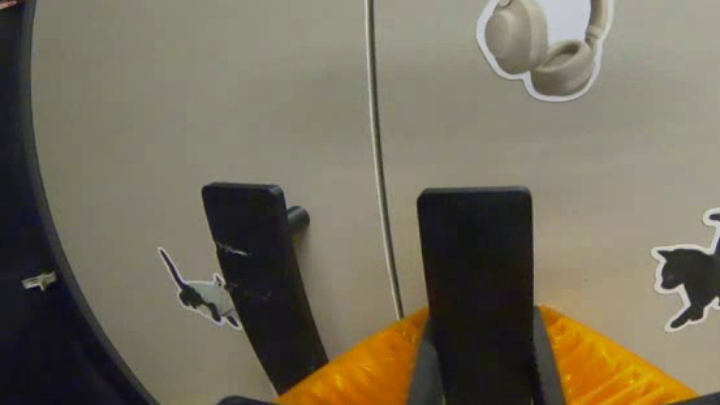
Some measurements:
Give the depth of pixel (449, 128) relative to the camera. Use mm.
129 mm
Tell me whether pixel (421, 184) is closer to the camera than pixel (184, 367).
Yes
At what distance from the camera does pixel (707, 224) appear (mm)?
110 mm
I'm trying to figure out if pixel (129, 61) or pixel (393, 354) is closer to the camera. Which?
Pixel (393, 354)
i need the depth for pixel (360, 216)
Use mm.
151 mm
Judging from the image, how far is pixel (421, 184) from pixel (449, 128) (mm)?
24 mm
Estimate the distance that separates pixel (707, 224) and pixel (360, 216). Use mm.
127 mm
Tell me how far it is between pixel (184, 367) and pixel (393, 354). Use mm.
201 mm
